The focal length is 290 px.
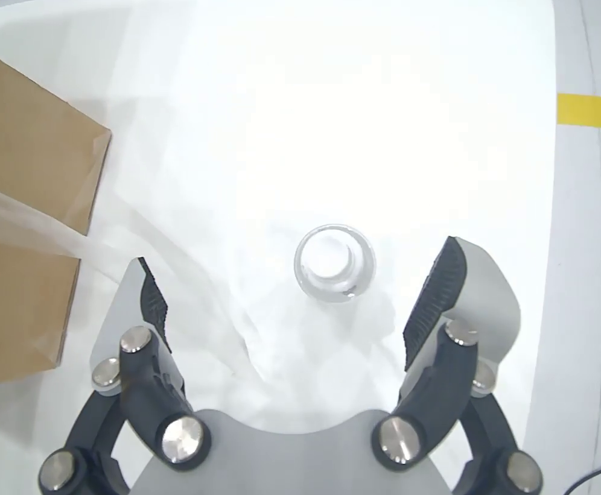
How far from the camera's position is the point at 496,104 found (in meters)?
0.22

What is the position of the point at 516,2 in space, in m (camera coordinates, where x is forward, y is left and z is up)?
(0.220, -0.188, 0.211)

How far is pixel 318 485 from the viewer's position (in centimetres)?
5.4

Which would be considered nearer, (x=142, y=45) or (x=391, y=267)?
(x=391, y=267)

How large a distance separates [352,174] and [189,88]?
181 mm

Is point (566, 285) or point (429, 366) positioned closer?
point (429, 366)

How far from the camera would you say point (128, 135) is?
279 mm

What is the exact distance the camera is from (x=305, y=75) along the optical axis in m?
0.25

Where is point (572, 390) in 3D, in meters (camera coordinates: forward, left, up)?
(0.669, -0.646, -0.345)

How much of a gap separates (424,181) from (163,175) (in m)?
0.23

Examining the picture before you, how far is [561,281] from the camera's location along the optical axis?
70.0 cm

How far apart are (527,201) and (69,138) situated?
1.240 feet

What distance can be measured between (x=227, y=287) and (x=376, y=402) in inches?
5.62

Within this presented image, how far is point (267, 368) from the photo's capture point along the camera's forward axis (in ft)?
0.77

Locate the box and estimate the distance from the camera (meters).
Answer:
(19, 181), 0.211 meters

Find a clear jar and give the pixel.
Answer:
(334,272)

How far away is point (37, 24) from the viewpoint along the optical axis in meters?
0.32

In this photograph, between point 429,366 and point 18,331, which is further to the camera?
point 18,331

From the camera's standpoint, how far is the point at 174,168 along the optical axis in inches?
10.48
